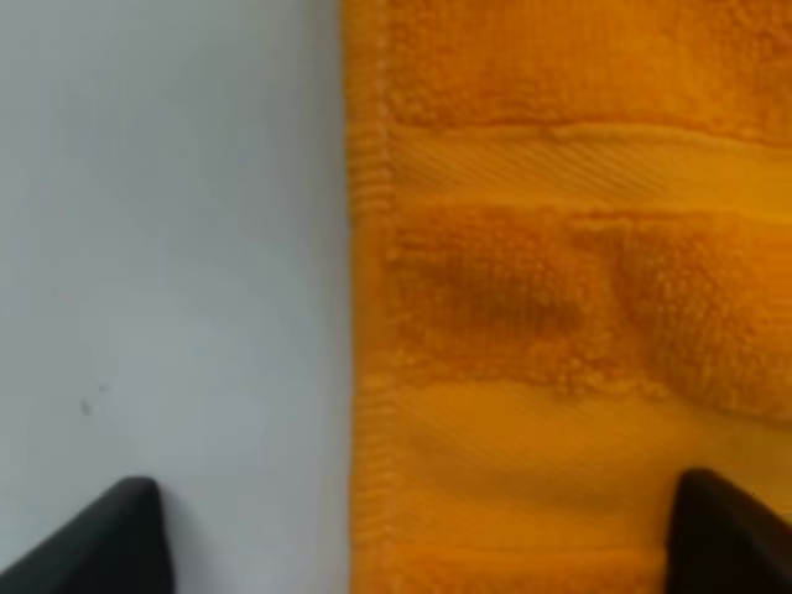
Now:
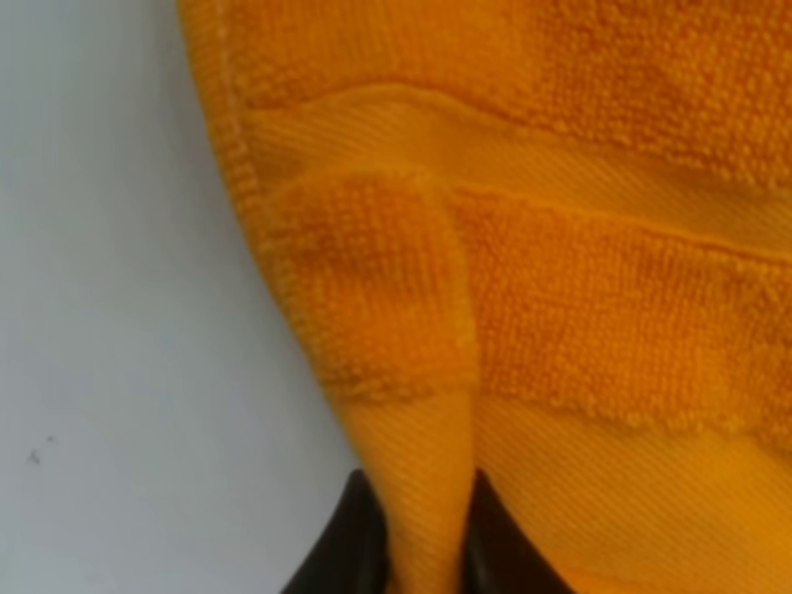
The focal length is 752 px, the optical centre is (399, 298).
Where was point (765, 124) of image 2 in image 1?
out of view
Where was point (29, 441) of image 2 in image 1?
[75, 395]
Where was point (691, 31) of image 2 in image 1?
out of view
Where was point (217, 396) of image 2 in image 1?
[262, 351]
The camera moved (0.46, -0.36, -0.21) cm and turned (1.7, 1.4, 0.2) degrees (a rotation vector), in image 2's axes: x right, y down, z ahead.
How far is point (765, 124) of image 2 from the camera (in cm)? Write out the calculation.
Match in image 1: out of view, so can't triangulate
Estimated depth ≈ 10.0 cm
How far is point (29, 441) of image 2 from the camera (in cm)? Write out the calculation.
Match in image 1: (75, 395)
Lens distortion: small
Without the rotation = (75, 395) rotated by (-1.7, -1.4, -0.2) degrees = (52, 420)
Disparity in x = 52 − 29 = 23 px
Pixels from centre = 52 − 399 = -347 px
Depth = (focal length × move right − pixels from centre × move ahead) / disparity = (752 × 0.46 − (-347) × (-0.21)) / 23 = (345.92 − 72.87) / 23 = 273.05 / 23 = 11.9 cm
